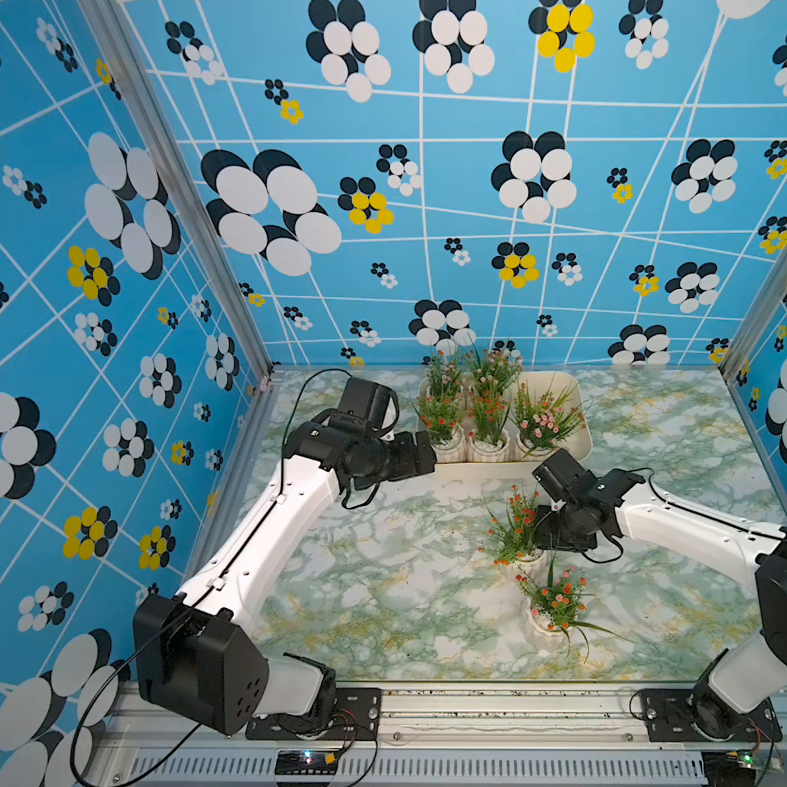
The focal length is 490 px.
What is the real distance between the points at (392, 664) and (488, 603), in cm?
19.0
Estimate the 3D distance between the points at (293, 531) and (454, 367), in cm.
60.0
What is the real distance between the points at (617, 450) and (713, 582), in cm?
31.4
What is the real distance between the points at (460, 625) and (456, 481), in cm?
28.9
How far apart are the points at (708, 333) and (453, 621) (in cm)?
89.7
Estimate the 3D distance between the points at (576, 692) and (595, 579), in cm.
19.0
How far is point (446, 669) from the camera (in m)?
0.800
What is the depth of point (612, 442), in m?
1.086
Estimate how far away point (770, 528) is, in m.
0.495
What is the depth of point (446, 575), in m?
0.897
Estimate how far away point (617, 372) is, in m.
1.232
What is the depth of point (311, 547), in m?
0.942
